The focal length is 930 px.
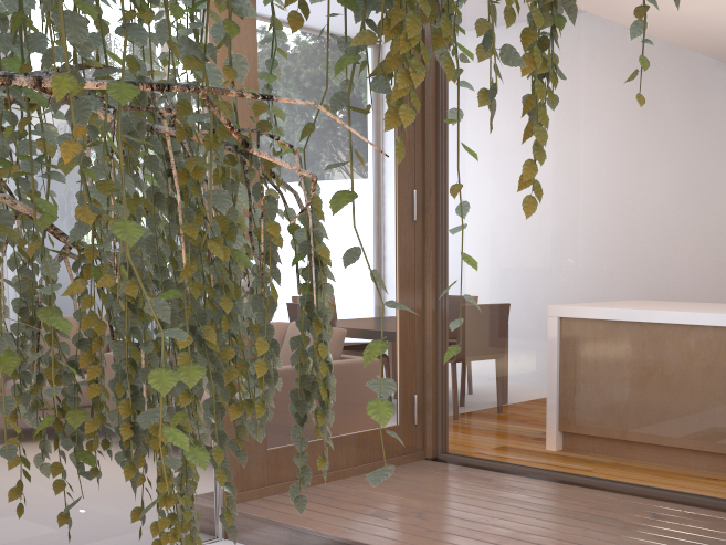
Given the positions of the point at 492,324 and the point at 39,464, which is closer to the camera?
the point at 39,464

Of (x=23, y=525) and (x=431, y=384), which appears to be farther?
(x=431, y=384)

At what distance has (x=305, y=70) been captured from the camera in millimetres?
4335

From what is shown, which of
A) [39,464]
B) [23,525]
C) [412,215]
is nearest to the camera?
[39,464]

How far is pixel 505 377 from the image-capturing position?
444 centimetres

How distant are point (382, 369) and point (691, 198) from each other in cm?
172

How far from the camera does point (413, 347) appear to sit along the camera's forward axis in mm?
4718

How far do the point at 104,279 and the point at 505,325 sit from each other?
11.8 ft

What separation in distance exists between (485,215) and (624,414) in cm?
121

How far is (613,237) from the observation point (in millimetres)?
3948

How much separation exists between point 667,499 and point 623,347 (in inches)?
27.2

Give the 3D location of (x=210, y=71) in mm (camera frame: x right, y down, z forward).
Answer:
(-161, -219, 1174)

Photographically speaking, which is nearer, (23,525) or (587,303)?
(23,525)

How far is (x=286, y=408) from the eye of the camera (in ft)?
14.1

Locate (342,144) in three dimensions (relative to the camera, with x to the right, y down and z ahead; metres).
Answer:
(-0.09, -0.56, 4.46)

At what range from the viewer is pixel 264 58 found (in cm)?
421

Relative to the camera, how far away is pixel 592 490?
3930mm

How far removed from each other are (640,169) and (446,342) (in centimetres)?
139

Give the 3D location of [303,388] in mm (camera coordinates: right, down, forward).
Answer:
(-76, 156, 1328)

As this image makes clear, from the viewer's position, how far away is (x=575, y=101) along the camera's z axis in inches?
162

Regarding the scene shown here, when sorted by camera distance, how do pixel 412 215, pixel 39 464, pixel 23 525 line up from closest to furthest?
pixel 39 464 < pixel 23 525 < pixel 412 215

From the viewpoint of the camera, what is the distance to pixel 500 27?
444 cm

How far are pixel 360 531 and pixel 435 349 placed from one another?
4.47 feet
